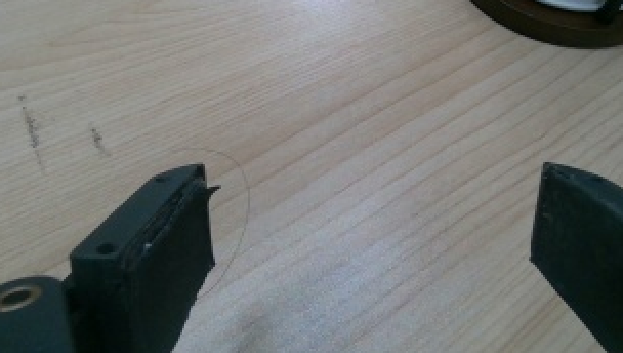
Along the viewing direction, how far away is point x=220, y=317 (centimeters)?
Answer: 13.2 centimeters
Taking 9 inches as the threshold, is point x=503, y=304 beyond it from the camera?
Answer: No
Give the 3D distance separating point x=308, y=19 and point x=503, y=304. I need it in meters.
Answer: 0.143 meters
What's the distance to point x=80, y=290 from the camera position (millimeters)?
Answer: 65 millimeters
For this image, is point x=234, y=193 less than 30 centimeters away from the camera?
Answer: Yes
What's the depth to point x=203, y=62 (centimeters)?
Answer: 18.7 centimeters
